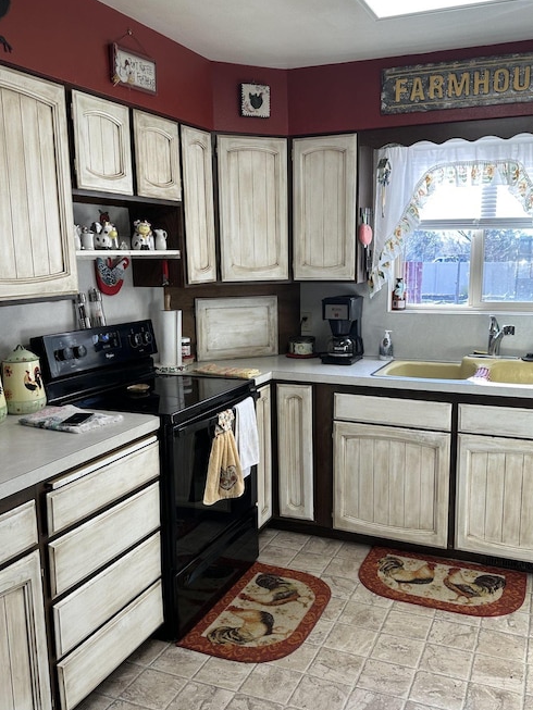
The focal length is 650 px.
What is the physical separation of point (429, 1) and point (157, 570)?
241cm

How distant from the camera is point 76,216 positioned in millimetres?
2869

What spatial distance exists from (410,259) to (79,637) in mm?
2592

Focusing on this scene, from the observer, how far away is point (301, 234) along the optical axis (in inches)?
138

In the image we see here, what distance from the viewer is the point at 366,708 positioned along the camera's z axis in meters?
2.15

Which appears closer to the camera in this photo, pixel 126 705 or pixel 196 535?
pixel 126 705

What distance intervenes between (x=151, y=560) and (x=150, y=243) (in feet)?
4.69

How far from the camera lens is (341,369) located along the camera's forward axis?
3.38 m

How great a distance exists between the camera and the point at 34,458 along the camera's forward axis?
191cm

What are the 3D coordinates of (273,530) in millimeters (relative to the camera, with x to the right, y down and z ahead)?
(39, 959, 3550)

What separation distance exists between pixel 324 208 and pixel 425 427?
1.26 metres

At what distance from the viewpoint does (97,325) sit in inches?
118

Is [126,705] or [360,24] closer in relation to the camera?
[126,705]

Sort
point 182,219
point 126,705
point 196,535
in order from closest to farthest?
point 126,705 < point 196,535 < point 182,219

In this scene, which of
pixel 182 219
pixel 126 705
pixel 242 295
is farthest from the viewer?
pixel 242 295

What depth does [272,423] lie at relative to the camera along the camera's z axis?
11.1ft

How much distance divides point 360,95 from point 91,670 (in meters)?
2.84

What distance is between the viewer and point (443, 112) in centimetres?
320

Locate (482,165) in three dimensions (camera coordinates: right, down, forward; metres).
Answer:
(1.10, -0.96, 3.31)

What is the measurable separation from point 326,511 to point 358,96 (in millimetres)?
2139

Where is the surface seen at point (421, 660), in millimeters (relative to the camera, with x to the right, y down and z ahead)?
(579, 1141, 2392)

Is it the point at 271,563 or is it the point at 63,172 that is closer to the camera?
the point at 63,172

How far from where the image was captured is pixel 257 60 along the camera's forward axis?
333 centimetres
